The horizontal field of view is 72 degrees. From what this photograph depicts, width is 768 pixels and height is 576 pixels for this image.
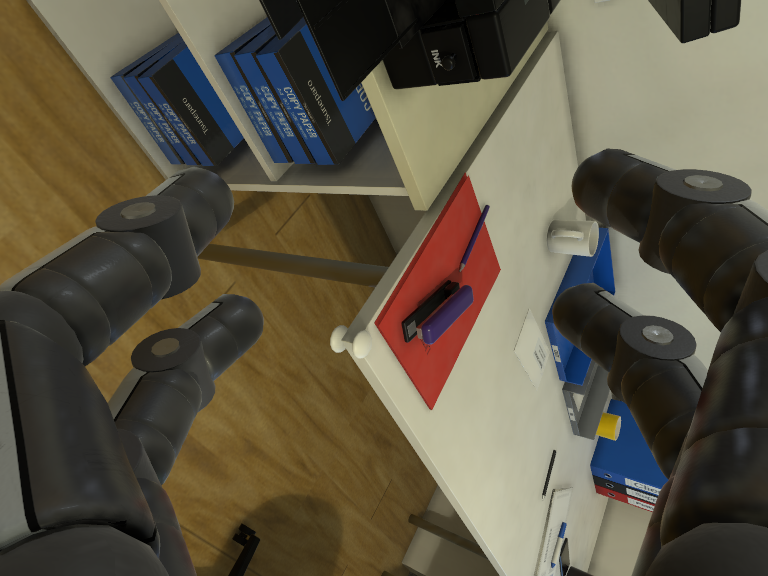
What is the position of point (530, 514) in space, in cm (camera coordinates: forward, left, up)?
(138.3, -38.6, -59.8)

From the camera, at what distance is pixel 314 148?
928 mm

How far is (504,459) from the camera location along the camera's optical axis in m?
1.18

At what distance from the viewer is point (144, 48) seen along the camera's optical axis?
3.712ft

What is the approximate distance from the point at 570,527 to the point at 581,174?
6.318 ft

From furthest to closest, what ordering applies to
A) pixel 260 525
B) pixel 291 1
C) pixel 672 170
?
pixel 260 525
pixel 291 1
pixel 672 170

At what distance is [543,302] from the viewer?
4.100 feet

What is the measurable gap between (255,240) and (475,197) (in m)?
0.77

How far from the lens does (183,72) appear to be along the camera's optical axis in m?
1.04

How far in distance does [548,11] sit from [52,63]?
3.015 feet

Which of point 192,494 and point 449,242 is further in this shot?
point 192,494

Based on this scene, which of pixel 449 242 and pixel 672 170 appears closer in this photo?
pixel 672 170

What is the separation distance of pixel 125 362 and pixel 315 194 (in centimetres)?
73.4

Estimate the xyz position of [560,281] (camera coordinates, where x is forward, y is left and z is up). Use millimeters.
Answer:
(1333, -449, 17)

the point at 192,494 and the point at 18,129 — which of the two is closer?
the point at 18,129

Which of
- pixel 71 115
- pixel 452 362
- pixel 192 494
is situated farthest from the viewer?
pixel 192 494

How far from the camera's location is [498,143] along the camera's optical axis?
945mm

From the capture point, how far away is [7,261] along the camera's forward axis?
994 mm

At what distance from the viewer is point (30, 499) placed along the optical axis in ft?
0.15

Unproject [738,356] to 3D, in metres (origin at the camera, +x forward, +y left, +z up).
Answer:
(0.063, -0.042, -0.008)

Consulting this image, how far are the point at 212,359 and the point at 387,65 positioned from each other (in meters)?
0.63

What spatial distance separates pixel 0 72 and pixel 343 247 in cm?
102.5

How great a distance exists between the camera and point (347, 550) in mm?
2019
